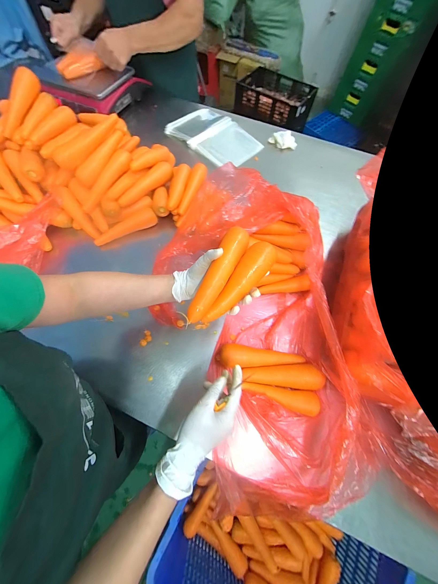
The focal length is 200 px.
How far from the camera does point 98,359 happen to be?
45.5 centimetres

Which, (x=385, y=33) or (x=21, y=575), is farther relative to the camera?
(x=385, y=33)

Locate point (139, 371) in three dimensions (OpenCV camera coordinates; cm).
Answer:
(-17.6, 17.6, 44.5)

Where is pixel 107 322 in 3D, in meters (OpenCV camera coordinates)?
(-0.269, 0.073, 0.484)

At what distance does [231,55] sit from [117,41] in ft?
6.258

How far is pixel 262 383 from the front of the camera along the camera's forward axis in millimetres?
425

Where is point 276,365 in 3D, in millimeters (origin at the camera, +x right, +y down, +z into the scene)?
(125, 160, 438)

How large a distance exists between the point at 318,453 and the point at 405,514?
0.184m

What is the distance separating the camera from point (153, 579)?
46.1 centimetres

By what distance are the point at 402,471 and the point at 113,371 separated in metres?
0.555

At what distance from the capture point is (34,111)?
1.781ft

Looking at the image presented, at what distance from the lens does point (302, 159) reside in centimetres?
76.0

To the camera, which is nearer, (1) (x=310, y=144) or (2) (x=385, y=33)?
(1) (x=310, y=144)

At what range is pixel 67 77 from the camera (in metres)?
0.714

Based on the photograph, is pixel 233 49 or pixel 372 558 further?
pixel 233 49

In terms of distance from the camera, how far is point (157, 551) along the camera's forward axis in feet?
1.601

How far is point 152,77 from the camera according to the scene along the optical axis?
32.38 inches

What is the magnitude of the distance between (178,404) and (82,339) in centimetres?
26.7

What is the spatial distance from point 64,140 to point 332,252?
0.808 metres

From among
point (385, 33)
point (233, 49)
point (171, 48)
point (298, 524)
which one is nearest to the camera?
point (298, 524)

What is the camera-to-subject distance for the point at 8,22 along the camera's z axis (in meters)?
0.915

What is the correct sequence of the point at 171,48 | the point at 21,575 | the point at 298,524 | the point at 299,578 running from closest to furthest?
the point at 21,575 < the point at 299,578 < the point at 298,524 < the point at 171,48

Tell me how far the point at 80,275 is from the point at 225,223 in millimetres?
283
